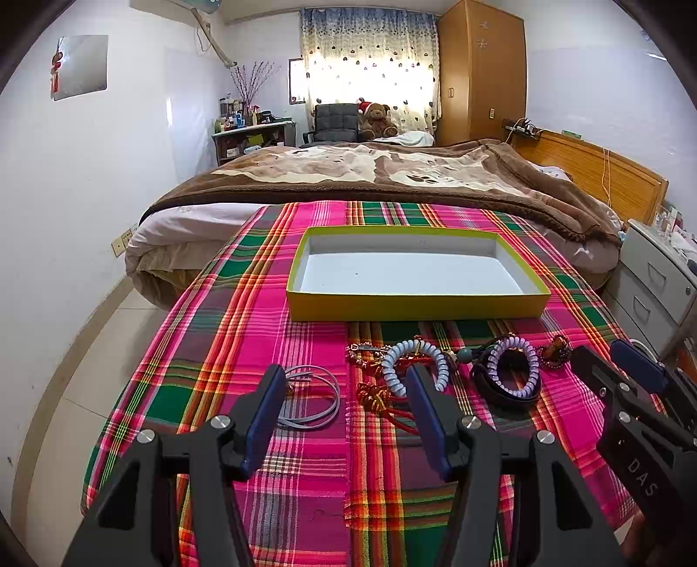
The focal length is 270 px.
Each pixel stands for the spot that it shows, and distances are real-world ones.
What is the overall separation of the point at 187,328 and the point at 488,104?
235.6 cm

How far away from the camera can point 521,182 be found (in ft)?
3.522

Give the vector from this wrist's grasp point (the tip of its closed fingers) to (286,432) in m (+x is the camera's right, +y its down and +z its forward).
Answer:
(-0.039, 0.055, 0.034)

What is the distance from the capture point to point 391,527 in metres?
0.111

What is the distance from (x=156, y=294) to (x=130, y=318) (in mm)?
548

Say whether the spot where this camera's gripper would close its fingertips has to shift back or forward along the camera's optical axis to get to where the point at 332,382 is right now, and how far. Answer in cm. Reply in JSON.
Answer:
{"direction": "forward", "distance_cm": 7.0}

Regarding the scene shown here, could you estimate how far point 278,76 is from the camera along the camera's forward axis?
6.354 ft

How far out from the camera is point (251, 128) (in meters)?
2.002

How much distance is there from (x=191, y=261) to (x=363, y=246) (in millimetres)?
530

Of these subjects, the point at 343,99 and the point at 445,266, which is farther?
the point at 343,99

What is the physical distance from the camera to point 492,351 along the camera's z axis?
19.1cm

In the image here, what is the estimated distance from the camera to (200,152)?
1785 millimetres

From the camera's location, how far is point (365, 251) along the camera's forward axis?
354 mm

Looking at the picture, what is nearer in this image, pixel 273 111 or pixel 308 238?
pixel 308 238

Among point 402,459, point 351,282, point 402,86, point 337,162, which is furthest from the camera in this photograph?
point 402,86

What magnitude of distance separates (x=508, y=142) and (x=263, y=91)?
2.335 m

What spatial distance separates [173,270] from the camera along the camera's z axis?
65.0 centimetres

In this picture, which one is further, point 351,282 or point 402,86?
point 402,86

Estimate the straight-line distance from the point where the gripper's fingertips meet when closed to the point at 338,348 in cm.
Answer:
9.7

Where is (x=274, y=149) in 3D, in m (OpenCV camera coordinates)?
(-0.460, -0.989, 1.522)

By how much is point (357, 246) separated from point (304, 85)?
8.828ft

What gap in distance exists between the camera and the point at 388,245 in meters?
0.357

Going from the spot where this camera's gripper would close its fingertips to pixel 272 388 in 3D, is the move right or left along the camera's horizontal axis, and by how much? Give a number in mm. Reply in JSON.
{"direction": "left", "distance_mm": 27}

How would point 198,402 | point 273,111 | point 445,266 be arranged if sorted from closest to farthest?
point 198,402, point 445,266, point 273,111

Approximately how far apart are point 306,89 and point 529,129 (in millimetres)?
2071

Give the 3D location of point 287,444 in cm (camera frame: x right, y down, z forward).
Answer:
(-3.8, 9.6, 15.8)

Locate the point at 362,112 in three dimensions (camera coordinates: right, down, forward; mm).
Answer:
(177, -1810, 2119)
